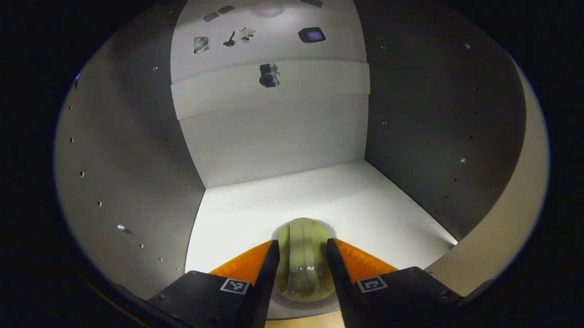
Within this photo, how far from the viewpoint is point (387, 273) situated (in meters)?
0.063

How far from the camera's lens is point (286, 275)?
11.3cm

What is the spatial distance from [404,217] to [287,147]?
240 millimetres

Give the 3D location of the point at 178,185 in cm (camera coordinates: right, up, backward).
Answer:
(-17.3, -3.7, -20.8)

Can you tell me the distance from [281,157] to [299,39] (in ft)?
0.826

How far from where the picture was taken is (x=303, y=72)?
0.776ft

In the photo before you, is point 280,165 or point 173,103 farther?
point 280,165

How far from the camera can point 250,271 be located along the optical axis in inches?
3.46

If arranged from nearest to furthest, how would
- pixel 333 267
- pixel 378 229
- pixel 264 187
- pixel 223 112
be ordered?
pixel 333 267
pixel 378 229
pixel 223 112
pixel 264 187

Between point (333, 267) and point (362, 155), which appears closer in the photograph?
point (333, 267)

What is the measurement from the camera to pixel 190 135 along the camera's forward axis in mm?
249

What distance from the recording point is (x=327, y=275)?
0.349ft

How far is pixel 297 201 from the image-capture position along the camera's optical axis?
0.856 feet

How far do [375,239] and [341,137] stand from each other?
0.720ft

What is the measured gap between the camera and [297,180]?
0.314 meters

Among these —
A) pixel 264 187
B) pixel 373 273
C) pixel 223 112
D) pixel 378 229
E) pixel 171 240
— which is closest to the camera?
pixel 373 273

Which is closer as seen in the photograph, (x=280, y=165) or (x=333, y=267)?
(x=333, y=267)

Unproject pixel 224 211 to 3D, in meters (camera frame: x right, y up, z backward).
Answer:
(-0.114, -0.090, -0.249)

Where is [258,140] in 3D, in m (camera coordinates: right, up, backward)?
(-0.058, 0.047, -0.283)

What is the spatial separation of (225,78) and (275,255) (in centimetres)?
27.9

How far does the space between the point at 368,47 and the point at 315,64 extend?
4.67 inches

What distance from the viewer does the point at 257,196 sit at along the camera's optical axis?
0.927ft

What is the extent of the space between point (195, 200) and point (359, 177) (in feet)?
1.015
